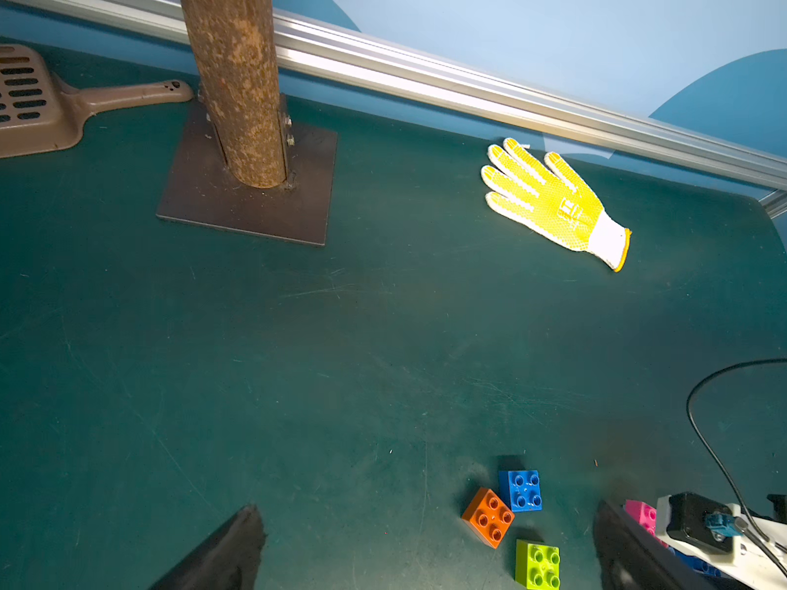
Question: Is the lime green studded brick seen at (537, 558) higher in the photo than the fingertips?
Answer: No.

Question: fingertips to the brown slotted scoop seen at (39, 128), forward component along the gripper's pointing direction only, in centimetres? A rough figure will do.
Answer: 25 cm.

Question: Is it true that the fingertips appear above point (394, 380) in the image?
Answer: No.

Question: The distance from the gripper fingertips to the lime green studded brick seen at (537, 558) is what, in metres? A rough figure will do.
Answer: 0.25 m.

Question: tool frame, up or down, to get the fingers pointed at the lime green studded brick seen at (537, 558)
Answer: Down.

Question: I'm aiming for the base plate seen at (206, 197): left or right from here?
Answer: Left.

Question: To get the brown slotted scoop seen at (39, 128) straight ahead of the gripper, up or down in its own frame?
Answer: Up.

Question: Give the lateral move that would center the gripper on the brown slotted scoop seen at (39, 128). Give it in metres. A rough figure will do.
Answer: 0.32 m to the left.

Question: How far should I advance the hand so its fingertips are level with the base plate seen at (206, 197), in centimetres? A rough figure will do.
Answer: 26 cm.

